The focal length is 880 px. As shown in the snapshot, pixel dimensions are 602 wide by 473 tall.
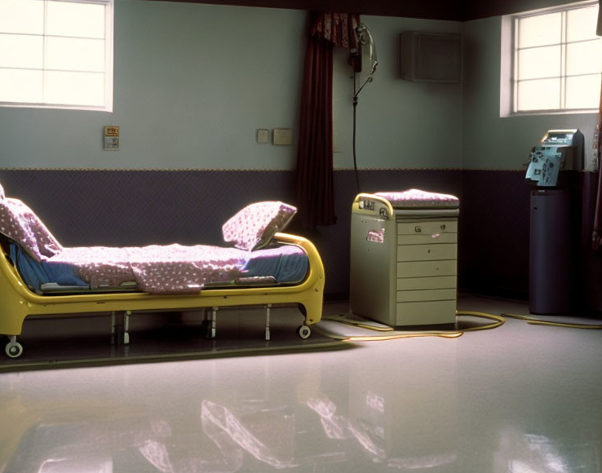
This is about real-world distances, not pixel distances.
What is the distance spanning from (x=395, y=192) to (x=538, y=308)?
1.49 m

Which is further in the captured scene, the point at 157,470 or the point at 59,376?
the point at 59,376

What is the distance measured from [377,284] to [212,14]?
8.45 ft

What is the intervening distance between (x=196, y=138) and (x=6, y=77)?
151cm

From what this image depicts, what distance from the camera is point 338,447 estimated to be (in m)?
3.76

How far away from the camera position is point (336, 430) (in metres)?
4.01

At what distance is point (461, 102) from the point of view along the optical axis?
8200 mm

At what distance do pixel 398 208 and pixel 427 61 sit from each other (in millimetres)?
2088

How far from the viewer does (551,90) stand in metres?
7.64

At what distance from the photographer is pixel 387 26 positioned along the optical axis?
781 cm

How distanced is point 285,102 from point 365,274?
5.58 ft

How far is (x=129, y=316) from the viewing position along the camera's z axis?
5828 millimetres

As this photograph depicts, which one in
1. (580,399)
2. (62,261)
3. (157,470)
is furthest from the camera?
(62,261)

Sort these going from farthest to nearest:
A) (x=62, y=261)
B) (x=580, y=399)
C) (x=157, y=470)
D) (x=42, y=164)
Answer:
(x=42, y=164) → (x=62, y=261) → (x=580, y=399) → (x=157, y=470)

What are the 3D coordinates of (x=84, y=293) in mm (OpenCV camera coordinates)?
(-1355, 355, 5522)

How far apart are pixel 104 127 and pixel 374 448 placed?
403 cm

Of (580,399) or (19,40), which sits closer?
(580,399)

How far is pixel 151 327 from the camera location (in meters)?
6.52

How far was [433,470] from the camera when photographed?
3496 millimetres

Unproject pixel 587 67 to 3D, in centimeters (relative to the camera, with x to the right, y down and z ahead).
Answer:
(237, -140, 731)

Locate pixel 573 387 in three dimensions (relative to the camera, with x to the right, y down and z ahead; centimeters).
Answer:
(148, 82, 480)

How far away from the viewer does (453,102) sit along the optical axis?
8169 millimetres

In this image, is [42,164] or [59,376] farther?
[42,164]
